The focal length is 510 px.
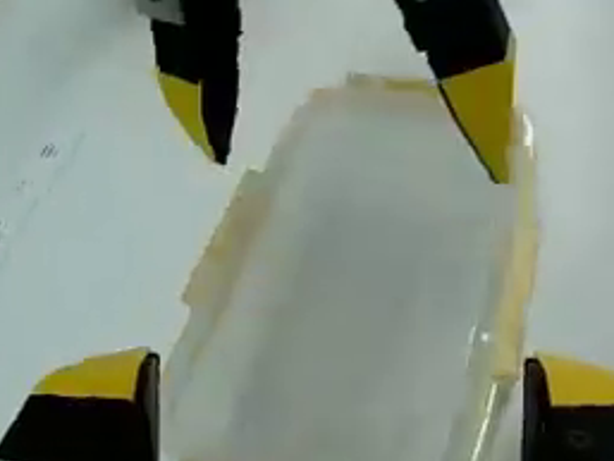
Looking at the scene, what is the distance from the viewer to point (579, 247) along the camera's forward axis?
0.22 meters

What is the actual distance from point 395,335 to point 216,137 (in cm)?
11.9

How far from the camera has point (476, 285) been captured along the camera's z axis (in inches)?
8.96

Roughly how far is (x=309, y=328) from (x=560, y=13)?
277mm

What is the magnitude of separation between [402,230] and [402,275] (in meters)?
0.03

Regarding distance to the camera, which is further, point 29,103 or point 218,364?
point 29,103

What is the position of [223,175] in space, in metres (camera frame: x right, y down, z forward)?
(-0.054, -0.034, 0.320)

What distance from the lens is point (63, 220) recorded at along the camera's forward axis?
1.135ft

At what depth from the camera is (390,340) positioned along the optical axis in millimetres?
227

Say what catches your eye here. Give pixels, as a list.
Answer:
- clear plastic container [352,311]

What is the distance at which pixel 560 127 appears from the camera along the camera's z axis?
25.8cm

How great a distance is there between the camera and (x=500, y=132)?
5.53 inches

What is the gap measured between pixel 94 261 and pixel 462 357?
0.761 feet

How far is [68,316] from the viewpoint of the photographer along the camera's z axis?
0.969 feet

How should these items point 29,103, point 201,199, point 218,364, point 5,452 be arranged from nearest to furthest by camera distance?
point 5,452 → point 218,364 → point 201,199 → point 29,103

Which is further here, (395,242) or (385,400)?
(395,242)

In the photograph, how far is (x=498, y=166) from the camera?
0.497 feet

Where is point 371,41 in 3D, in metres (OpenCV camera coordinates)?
(0.047, -0.137, 0.350)
